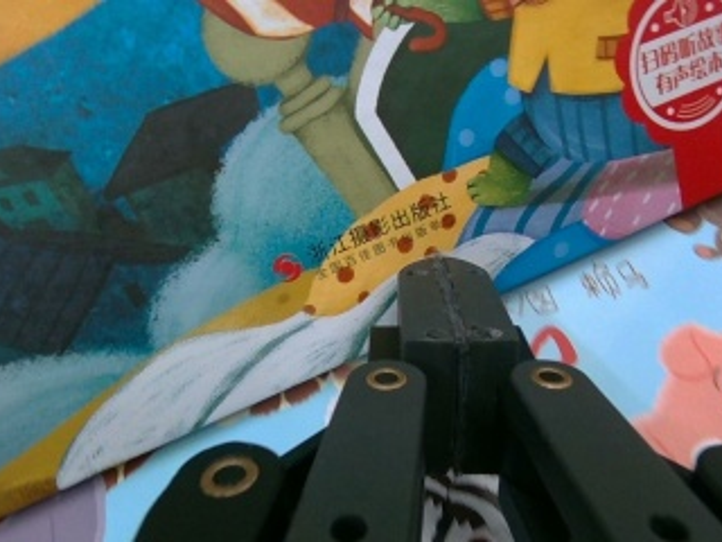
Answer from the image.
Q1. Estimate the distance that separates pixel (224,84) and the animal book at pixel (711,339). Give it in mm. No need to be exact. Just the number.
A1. 114

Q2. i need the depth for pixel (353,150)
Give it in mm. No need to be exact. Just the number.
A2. 101

